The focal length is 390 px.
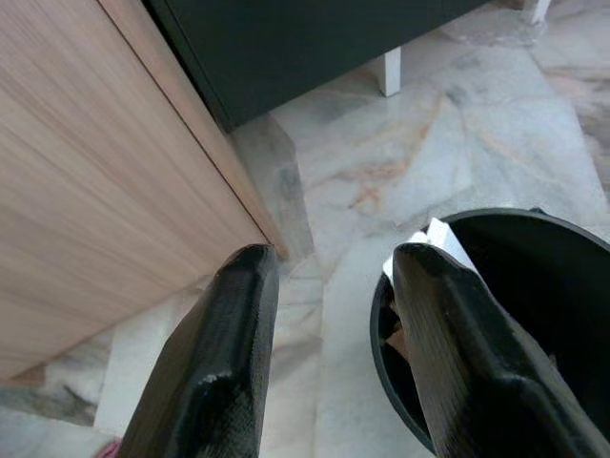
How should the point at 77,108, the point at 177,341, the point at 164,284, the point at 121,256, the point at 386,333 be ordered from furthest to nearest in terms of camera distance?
the point at 164,284
the point at 121,256
the point at 386,333
the point at 77,108
the point at 177,341

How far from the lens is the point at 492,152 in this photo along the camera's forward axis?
805 mm

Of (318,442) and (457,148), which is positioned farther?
(457,148)

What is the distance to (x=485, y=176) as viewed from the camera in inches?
30.91

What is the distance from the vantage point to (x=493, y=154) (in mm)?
803

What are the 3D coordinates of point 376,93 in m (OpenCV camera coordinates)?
(0.168, -0.321, 0.920)

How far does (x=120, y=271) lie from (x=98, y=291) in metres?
0.056

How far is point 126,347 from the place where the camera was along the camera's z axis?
77.0 centimetres

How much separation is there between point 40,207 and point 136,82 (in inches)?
7.38

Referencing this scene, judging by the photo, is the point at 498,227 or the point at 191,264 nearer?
the point at 498,227

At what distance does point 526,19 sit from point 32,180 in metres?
1.069

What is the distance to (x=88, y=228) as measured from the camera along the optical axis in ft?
1.559

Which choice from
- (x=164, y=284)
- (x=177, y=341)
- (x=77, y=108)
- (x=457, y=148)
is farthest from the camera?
(x=457, y=148)

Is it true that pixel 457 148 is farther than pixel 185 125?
Yes

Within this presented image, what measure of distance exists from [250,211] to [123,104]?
0.851ft

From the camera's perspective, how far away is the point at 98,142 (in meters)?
0.385

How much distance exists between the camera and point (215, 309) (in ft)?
0.217

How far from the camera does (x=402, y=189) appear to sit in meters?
0.806

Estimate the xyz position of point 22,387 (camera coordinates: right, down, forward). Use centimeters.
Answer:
(-57.5, 32.6, 78.0)

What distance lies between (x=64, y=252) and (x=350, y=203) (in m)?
0.521

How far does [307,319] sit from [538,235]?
1.373 feet

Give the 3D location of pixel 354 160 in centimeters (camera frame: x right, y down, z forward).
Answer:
(10.5, -14.7, 85.5)

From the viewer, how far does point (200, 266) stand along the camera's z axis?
665mm
